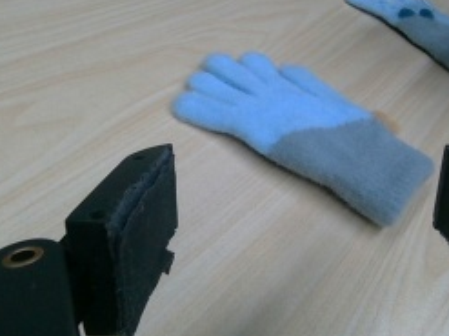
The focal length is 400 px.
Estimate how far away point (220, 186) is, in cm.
17.8
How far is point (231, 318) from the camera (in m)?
0.139
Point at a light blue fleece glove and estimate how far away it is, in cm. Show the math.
Pixel: (251, 100)
Opposite edges: (200, 71), (417, 186)
Apparent span = sqrt((417 - 200)**2 + (186 - 71)**2) = 246 px
True span ~ 12.9 cm
Distance = focal length * true span / apparent span = 400 * 12.9 / 246 = 21.0 cm
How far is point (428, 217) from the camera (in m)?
0.193
